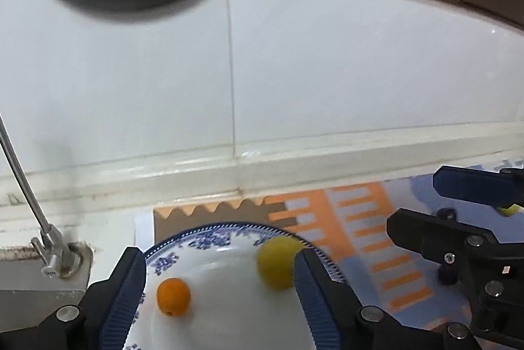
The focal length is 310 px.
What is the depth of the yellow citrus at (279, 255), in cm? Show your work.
Real size ≈ 4.9 cm
Edge pixels: (268, 287), (287, 235)
Size in the image = sqrt((287 - 268)^2 + (287 - 235)^2) = 55 px
Distance = focal length * real size / size in the image = 310 * 4.9 / 55 = 27.6 cm
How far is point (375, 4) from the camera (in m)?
0.289
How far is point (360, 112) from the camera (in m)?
0.374
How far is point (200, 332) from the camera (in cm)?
24.5
